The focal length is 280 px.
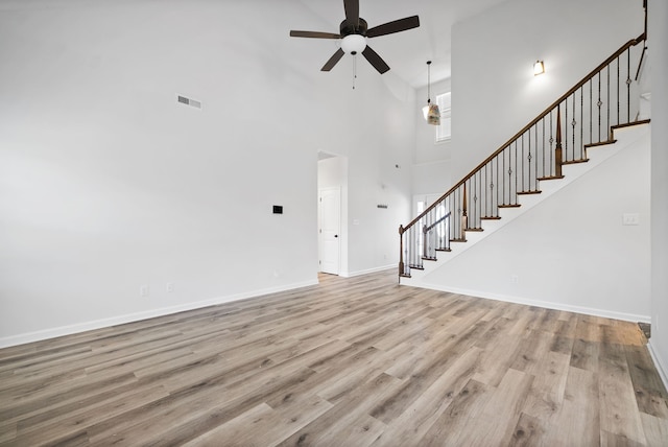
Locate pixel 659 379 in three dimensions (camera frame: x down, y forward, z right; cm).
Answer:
(120, 217, 250)

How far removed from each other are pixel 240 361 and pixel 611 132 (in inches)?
204

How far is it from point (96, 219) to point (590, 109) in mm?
7306

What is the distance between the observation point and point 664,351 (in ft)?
7.10

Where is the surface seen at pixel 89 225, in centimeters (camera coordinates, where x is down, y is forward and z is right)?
(2, 325, -281)

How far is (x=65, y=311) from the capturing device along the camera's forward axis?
313cm

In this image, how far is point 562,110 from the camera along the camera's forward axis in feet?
16.2

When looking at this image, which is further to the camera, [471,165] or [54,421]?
[471,165]

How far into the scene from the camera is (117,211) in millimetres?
3422

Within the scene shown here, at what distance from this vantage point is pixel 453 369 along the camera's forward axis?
92.0 inches

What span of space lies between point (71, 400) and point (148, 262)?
6.40ft

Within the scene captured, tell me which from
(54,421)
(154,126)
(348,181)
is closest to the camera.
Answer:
(54,421)

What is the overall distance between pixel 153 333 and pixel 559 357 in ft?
13.4

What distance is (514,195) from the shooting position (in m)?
5.38

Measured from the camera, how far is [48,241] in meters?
3.03

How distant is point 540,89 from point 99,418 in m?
7.22

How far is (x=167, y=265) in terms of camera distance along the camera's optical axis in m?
3.83

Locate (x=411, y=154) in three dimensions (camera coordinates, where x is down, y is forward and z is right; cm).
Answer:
(-212, 863, 237)

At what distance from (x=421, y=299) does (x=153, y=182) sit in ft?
13.8

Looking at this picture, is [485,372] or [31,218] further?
[31,218]

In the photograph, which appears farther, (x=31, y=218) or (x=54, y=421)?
(x=31, y=218)

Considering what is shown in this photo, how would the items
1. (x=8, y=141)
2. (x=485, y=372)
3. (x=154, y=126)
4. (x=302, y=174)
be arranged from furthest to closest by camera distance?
(x=302, y=174) > (x=154, y=126) > (x=8, y=141) > (x=485, y=372)

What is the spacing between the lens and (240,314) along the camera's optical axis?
12.4 feet
